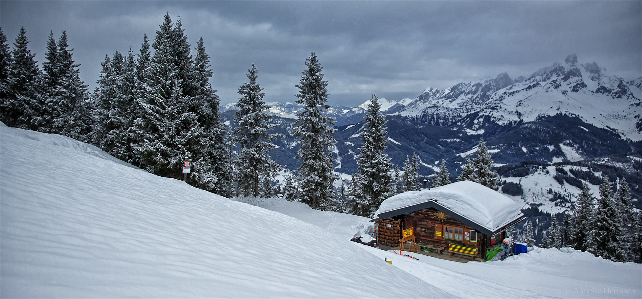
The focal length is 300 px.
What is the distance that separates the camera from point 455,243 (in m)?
17.2

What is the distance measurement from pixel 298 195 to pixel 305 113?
33.8 ft

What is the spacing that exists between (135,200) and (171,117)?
607 inches

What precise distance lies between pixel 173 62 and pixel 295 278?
68.2ft

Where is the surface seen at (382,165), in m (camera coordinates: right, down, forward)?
(5.92, 1.52, 28.58)

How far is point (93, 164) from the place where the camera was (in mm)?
8984

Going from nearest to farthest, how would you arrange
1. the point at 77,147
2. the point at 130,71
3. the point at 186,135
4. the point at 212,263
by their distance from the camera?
1. the point at 212,263
2. the point at 77,147
3. the point at 186,135
4. the point at 130,71

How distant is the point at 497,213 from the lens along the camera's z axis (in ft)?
54.3

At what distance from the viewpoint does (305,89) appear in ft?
90.8

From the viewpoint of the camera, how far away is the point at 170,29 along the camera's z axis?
20859mm

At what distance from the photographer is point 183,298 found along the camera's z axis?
328 cm

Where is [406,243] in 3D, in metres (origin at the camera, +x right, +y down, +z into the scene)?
(5.22, 5.77, 18.20)

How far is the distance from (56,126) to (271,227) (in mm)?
29701

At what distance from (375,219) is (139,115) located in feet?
64.4

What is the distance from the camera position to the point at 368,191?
2952cm

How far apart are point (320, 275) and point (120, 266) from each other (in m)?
2.96

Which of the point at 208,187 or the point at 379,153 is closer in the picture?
the point at 208,187

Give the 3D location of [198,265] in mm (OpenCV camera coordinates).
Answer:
(-1760, 1663, 4285)

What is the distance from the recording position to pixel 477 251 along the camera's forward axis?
52.7 ft

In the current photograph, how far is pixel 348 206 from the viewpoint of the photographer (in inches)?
1448

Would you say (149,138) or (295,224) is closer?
(295,224)

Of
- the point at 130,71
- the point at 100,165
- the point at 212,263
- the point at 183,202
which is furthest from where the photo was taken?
the point at 130,71

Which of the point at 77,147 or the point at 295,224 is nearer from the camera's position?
the point at 295,224
